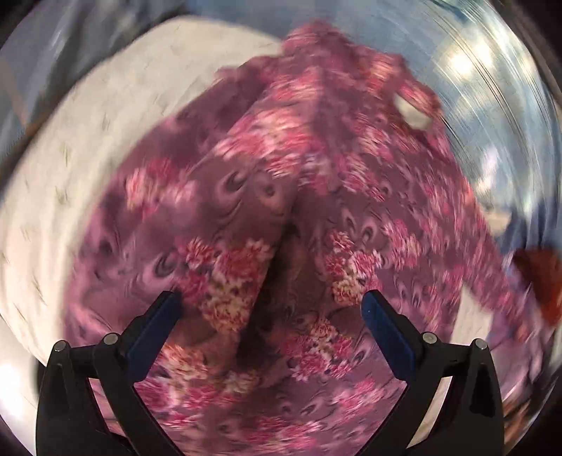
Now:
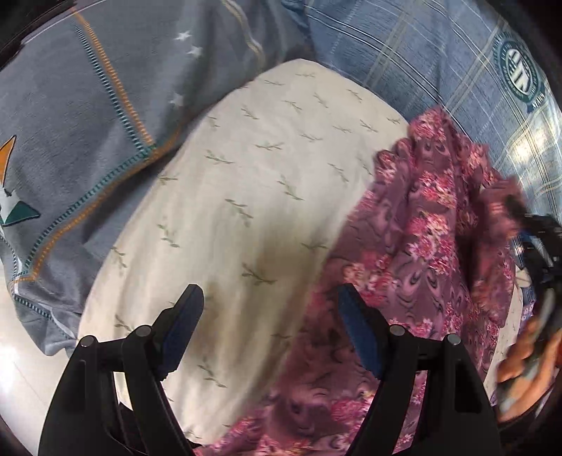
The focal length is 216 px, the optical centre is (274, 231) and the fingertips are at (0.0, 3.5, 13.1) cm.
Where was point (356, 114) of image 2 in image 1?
[211, 50]
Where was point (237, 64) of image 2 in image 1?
[103, 44]
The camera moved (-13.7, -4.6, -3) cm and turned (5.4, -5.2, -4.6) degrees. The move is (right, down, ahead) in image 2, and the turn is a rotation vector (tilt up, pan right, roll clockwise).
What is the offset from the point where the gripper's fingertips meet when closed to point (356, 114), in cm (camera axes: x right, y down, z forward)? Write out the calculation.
In image 1: (211, 50)
Lens distortion: too large to triangulate
Depth: about 21.4 cm
Right of the camera: about 9.6 cm
Down from the camera: about -13.7 cm
Offset = (right, down, depth) - fingertips = (9.6, -13.7, 21.4) - (0.0, 3.5, 13.1) = (9.6, -17.2, 8.3) cm
Would the fingertips close on that exact spot? no
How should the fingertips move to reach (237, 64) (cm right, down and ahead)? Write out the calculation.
In image 1: (103, 44)
Lens distortion: too large to triangulate
Depth: about 18.1 cm
Right of the camera: about -4.1 cm
Down from the camera: about -18.3 cm
Offset = (right, down, depth) - fingertips = (-4.1, -18.3, 18.1) - (0.0, 3.5, 13.1) = (-4.1, -21.8, 5.0) cm
Would the fingertips close on that exact spot? no
